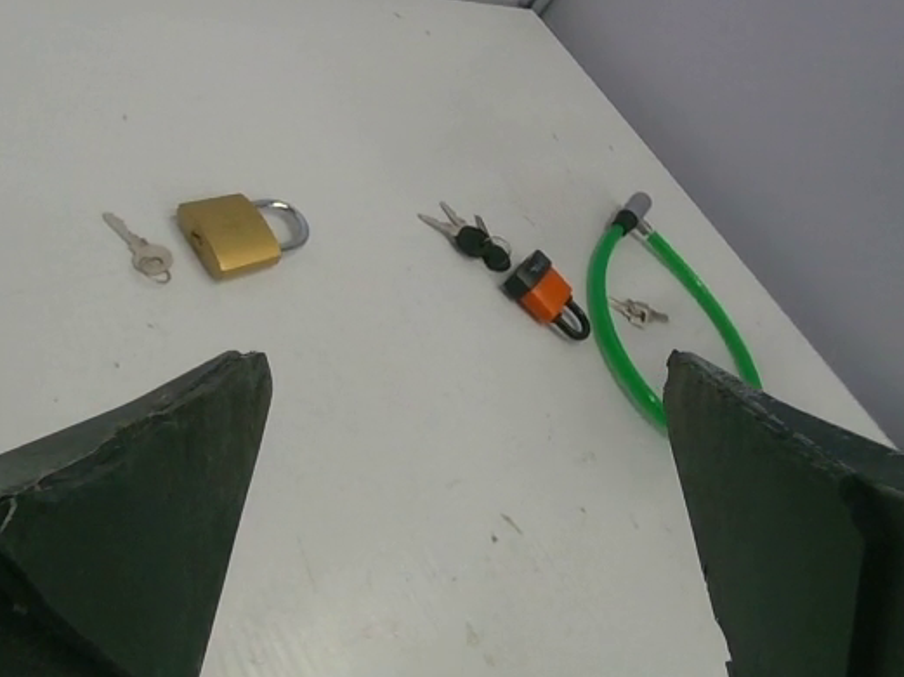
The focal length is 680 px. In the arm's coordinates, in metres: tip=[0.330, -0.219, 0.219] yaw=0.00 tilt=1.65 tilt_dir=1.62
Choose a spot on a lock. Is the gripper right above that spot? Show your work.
Lock: at (228, 233)
Spot straight below the gripper: (210, 627)
Error right in the picture: about -0.050 m, after correcting for the viewing angle (in raw pixels, the point is right of the landing spot)
Error up in the picture: about 0.187 m
Picture right, in the arm's axes = (cos(yaw), sin(yaw)) = (cos(0.00), sin(0.00)) = (1.000, 0.000)
Picture up, in the arm's axes = (-sin(yaw), cos(yaw)) = (0.000, 1.000)
Move = error right * picture right + error up * picture up = -0.050 * (1.000, 0.000) + 0.187 * (0.000, 1.000) = (-0.050, 0.187) m
Target = tip + move = (0.330, -0.219) + (-0.050, 0.187) = (0.280, -0.032) m
Distance to move = sqrt((-0.050)^2 + 0.187^2) = 0.194 m
Lined up (within 0.02 m)? 0.194 >= 0.02, so no
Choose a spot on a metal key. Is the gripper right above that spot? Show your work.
Metal key: at (151, 259)
Spot straight below the gripper: (210, 627)
Error right in the picture: about -0.080 m
Error up in the picture: about 0.163 m
Picture right, in the arm's axes = (cos(yaw), sin(yaw)) = (cos(0.00), sin(0.00)) = (1.000, 0.000)
Picture up, in the arm's axes = (-sin(yaw), cos(yaw)) = (0.000, 1.000)
Move = error right * picture right + error up * picture up = -0.080 * (1.000, 0.000) + 0.163 * (0.000, 1.000) = (-0.080, 0.163) m
Target = tip + move = (0.330, -0.219) + (-0.080, 0.163) = (0.250, -0.056) m
Distance to move = sqrt((-0.080)^2 + 0.163^2) = 0.182 m
Lined up (within 0.02 m)? 0.182 >= 0.02, so no
